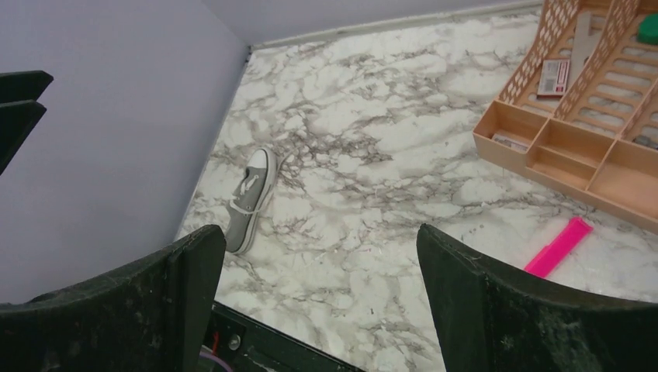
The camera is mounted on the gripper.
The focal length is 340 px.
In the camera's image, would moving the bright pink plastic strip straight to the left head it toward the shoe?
yes
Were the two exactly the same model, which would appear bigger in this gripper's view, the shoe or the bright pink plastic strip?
the bright pink plastic strip
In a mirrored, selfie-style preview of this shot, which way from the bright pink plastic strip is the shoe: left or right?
right
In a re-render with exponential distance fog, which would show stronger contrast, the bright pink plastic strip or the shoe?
the bright pink plastic strip
